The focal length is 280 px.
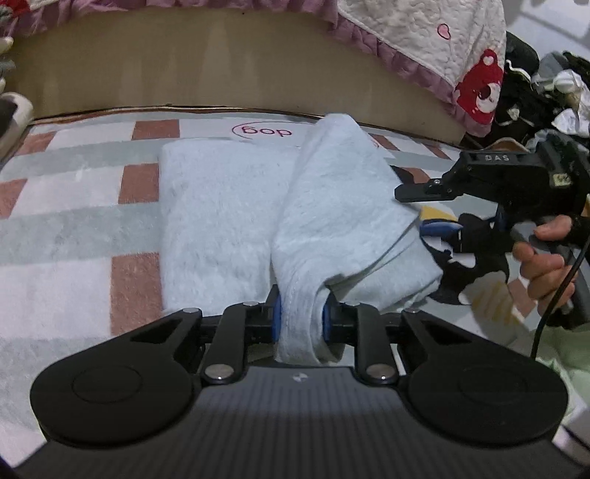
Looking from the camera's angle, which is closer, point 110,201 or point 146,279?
point 146,279

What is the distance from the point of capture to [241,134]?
37.9cm

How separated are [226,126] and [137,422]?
406 mm

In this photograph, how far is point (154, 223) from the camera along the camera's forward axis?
21.7 centimetres

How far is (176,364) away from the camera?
61 mm

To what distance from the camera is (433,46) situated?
0.45 m

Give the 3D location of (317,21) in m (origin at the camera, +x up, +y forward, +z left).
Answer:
(0.369, 0.376, -0.031)

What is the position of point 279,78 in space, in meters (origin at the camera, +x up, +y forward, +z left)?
(0.284, 0.450, 0.038)

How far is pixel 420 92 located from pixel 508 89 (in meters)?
0.43

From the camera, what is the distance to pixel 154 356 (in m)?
0.06

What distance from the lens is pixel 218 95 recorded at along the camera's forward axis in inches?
17.13

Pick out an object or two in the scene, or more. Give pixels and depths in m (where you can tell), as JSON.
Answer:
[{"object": "white blanket", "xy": [435, 41], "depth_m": 0.442}, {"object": "pale blue garment", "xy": [229, 225]}, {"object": "rug", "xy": [70, 206], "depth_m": 0.195}]

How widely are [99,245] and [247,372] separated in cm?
19.3

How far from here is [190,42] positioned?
1.124ft

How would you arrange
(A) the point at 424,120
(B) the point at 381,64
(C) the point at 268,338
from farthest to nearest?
(A) the point at 424,120
(B) the point at 381,64
(C) the point at 268,338

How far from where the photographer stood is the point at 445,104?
1.972 feet

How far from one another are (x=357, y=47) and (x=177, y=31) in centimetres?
32.3

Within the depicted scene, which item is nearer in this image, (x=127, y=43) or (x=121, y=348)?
(x=121, y=348)
